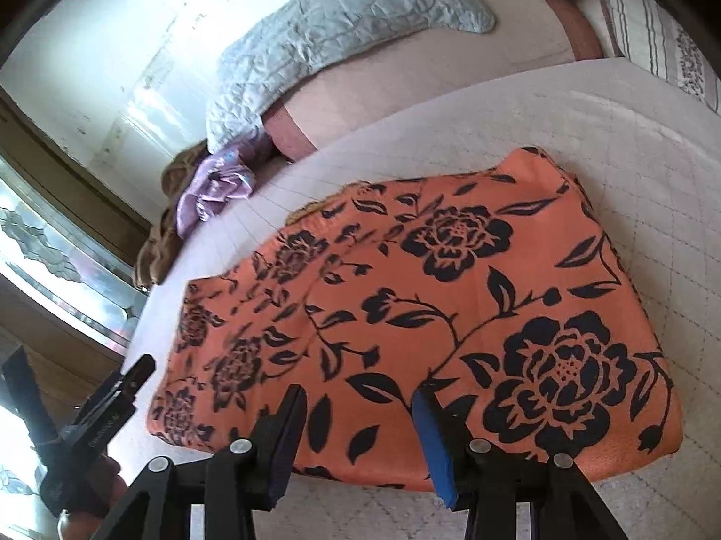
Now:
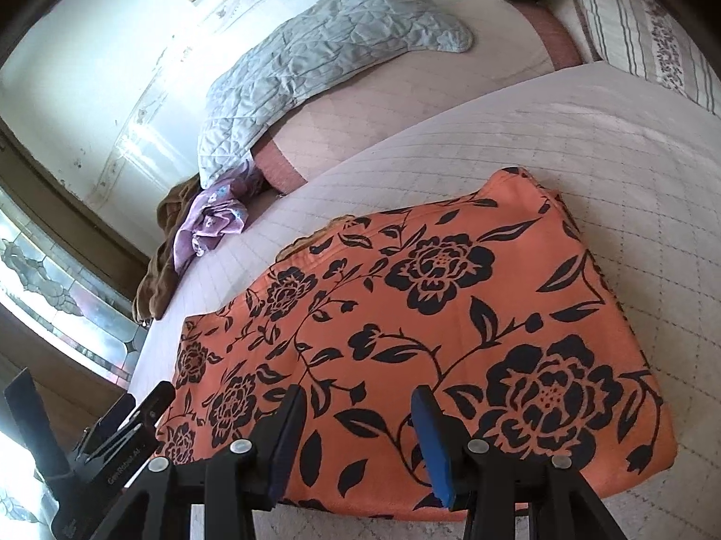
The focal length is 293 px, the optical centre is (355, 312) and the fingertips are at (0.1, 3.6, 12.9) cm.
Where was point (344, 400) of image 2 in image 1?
[356, 363]
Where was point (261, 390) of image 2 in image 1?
[267, 353]
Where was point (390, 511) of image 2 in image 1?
[400, 480]
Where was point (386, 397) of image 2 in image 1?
[400, 362]
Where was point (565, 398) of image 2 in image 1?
[581, 372]
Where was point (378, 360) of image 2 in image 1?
[393, 324]
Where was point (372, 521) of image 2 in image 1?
[379, 491]
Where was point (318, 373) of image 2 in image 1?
[328, 336]
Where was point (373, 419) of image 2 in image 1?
[386, 384]
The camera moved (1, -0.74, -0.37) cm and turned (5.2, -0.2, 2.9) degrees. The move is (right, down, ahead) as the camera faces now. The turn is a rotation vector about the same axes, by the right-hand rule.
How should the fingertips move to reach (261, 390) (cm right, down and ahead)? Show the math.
In image 1: (267, 353)
Lens distortion: small
Corrected for the turn = (267, 353) rotated by (-5.2, 0.2, -2.9) degrees = (269, 385)
Parallax in x = 269 − 261 = 8 px, too small to triangulate
Estimated depth ≈ 22.5 cm
Right of the camera ≈ -7.7 cm
Down from the camera ≈ 6.4 cm
From the fingertips = (right, down, depth) − fingertips = (-7.7, 6.4, 22.5) − (0.1, 3.6, 12.9) = (-7.8, 2.8, 9.6) cm
Is that point where the fingertips would close? no
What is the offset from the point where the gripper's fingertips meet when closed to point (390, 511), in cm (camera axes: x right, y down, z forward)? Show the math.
In image 1: (400, 480)
Lens distortion: too large to triangulate
Estimated depth ≈ 11.9 cm
Right of the camera ≈ 1.7 cm
Down from the camera ≈ 9.8 cm
From the fingertips = (right, down, depth) − fingertips = (1.7, 9.8, 11.9) − (0.1, 3.6, 12.9) = (1.6, 6.2, -1.0) cm
Is that point where the fingertips would close? no
